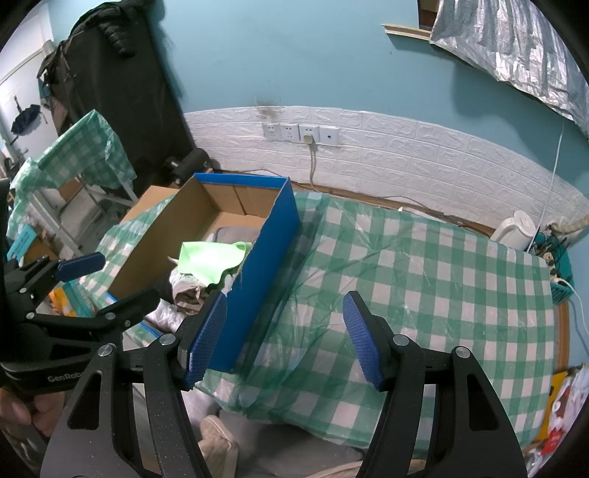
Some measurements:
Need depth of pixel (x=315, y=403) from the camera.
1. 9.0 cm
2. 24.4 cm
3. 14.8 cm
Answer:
2
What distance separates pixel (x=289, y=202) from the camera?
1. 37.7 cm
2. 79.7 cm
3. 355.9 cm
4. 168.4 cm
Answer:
1
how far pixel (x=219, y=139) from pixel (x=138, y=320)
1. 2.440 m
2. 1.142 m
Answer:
2
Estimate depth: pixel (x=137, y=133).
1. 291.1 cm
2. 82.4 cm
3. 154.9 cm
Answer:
2
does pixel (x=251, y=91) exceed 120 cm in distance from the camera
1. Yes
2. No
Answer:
2
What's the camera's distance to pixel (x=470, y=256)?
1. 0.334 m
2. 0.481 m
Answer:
1
